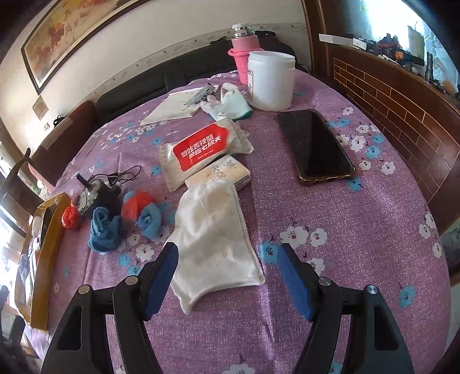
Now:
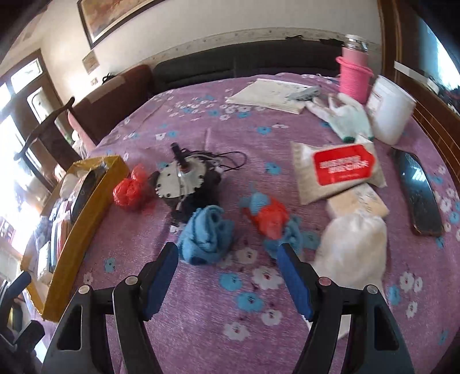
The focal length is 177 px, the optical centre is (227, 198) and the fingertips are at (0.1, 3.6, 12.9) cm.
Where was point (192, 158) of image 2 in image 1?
[95, 180]
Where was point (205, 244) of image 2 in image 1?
[98, 233]
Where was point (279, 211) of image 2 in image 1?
[136, 200]
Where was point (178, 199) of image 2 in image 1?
[87, 210]
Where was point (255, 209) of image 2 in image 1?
[125, 203]
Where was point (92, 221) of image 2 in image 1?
[53, 245]
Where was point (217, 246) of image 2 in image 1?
[107, 234]
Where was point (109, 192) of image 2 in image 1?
[60, 220]
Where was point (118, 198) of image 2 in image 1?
[64, 222]
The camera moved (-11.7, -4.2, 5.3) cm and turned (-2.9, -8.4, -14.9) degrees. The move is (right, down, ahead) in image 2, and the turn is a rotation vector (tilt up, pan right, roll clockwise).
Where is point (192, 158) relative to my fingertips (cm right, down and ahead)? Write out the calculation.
In image 1: (95, 180)
Lens distortion: too large to triangulate
Estimated depth ≈ 18.4 cm
Right of the camera ≈ -3.7 cm
Down from the camera ≈ -4.3 cm
From the fingertips = (right, down, depth) − fingertips = (-3.7, -4.3, 18.4) − (0.1, 3.6, 12.9) = (-3.8, -7.9, 5.5) cm
If I closed now, would that point be between the fingertips? no
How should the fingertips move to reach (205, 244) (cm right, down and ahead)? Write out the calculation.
In image 1: (98, 233)
Lens distortion: too large to triangulate
Estimated depth ≈ 13.9 cm
Right of the camera = (x − centre x) × depth ÷ focal length = (205 − 227) × 13.9 ÷ 177 = -1.7 cm
Down from the camera = (y − centre y) × depth ÷ focal length = (244 − 198) × 13.9 ÷ 177 = 3.6 cm
From the fingertips = (right, down, depth) − fingertips = (-1.7, 3.6, 13.9) − (0.1, 3.6, 12.9) = (-1.8, 0.0, 1.0) cm
If I closed now, would that point be between the fingertips? maybe
